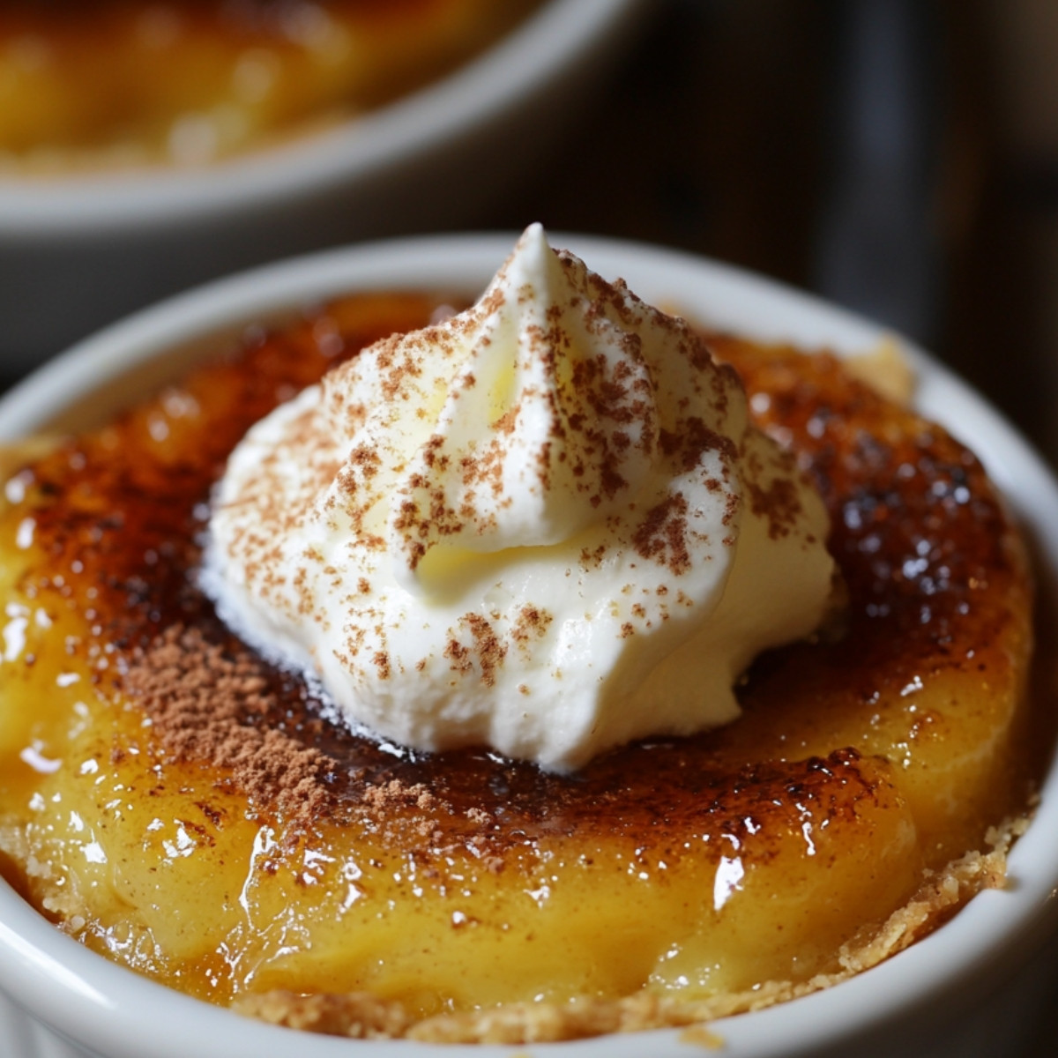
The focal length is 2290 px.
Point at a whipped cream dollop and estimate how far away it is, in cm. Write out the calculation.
Location: (522, 525)
Opposite edges: (212, 534), (826, 522)
Size in the image = sqrt((826 - 212)^2 + (534 - 522)^2) = 614 px
Actual size: about 4.6 cm
Distance = focal length * actual size / size in the image = 2290 * 4.6 / 614 = 17.2 cm
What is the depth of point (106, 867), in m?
0.169
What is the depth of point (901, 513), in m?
0.191
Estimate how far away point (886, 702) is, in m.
0.175
